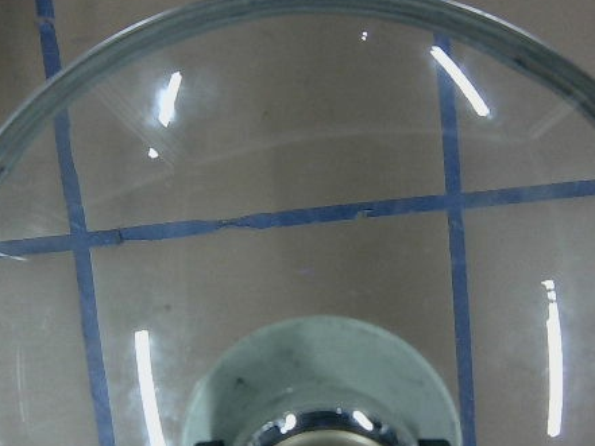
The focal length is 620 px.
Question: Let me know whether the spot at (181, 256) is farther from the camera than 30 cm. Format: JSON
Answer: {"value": true}

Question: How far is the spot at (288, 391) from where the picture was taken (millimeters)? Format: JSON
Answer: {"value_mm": 152}

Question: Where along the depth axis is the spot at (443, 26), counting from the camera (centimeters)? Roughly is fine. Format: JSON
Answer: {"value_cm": 20}

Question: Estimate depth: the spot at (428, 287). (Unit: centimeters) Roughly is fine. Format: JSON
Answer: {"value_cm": 41}

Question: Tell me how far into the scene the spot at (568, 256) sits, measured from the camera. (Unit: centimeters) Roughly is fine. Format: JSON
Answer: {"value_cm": 41}

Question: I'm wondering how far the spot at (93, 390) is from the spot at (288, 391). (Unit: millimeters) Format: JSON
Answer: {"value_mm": 283}

